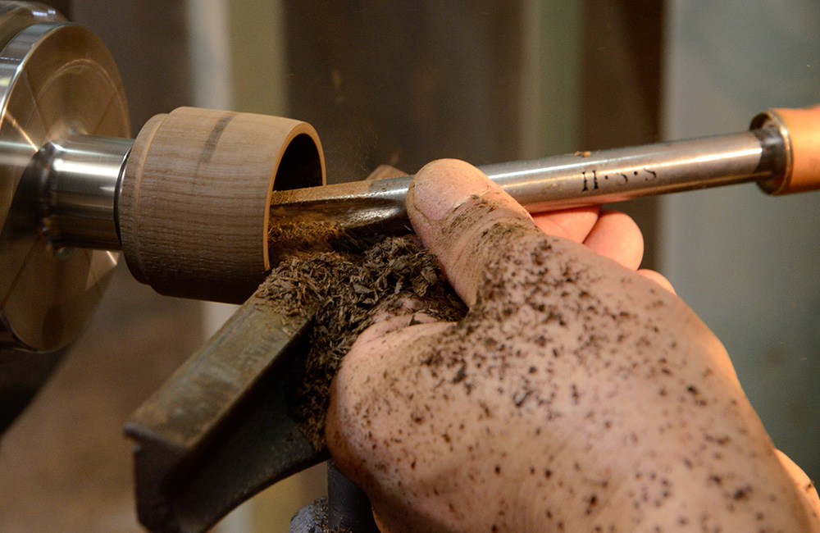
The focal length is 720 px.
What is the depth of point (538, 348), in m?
0.15
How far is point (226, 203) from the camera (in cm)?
19.7
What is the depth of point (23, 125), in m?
0.22
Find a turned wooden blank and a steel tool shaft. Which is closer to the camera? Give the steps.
Turned wooden blank: at (209, 198), depth ≈ 19.8 cm
Steel tool shaft: at (558, 180), depth ≈ 21.9 cm
Compare the depths: 19.8 < 21.9
Answer: turned wooden blank
